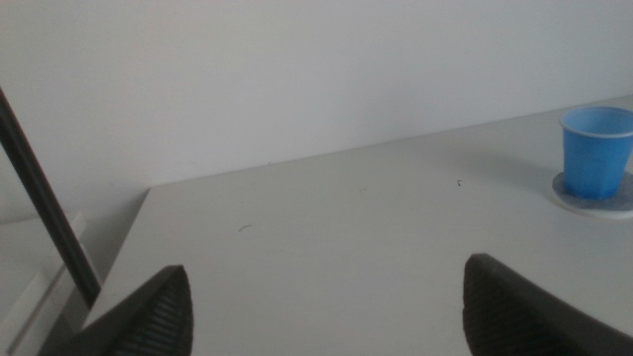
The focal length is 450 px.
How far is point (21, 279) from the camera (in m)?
0.500
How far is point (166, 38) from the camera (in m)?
0.565
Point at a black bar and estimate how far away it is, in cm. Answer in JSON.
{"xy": [16, 144], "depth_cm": 40.6}
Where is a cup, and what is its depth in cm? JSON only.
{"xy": [596, 127], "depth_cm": 45.8}
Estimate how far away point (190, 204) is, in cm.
60.9
